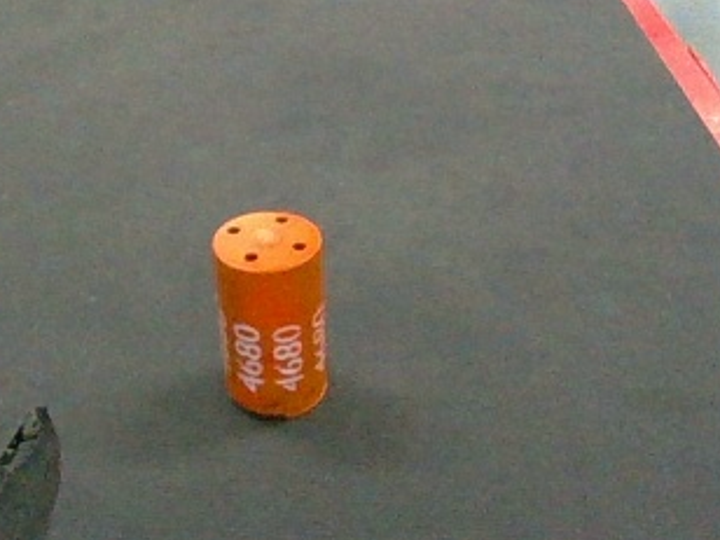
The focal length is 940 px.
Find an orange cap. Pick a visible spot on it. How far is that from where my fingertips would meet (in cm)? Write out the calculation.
Where the fingertips would meet: pixel (436, 398), depth ≈ 10.1 cm
Orange cap: pixel (270, 251), depth ≈ 36.8 cm
Forward = object depth − fingertip depth = 36.8 − 10.1 = 26.7 cm
Right of the fingertips ≈ -4.2 cm
Down from the fingertips ≈ 0.2 cm
Distance = √(forward² + right² + down²) = √(26.7² + (-4.2)² + 0.2²) = 27.0 cm
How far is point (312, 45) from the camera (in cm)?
80.4
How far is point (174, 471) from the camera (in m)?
0.370
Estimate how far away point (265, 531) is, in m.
0.344
